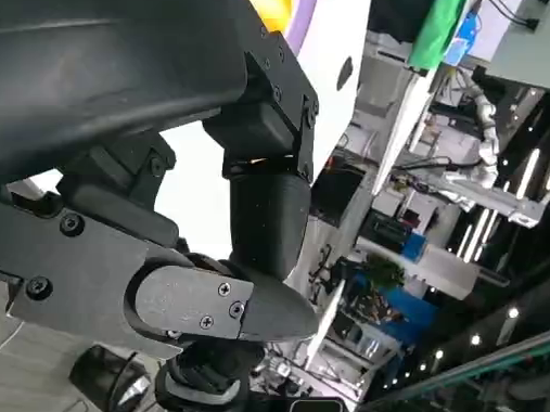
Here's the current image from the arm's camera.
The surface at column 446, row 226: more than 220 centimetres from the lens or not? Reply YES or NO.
YES
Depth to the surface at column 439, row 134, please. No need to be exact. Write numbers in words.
four hundred four centimetres
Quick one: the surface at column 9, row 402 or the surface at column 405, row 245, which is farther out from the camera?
the surface at column 405, row 245
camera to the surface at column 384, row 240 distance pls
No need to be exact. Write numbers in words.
five hundred nineteen centimetres
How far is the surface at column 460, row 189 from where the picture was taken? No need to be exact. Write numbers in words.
two hundred twenty-six centimetres
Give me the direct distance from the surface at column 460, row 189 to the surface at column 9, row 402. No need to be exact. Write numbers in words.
two hundred twenty centimetres
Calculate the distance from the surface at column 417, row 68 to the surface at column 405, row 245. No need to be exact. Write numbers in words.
four hundred thirty-five centimetres
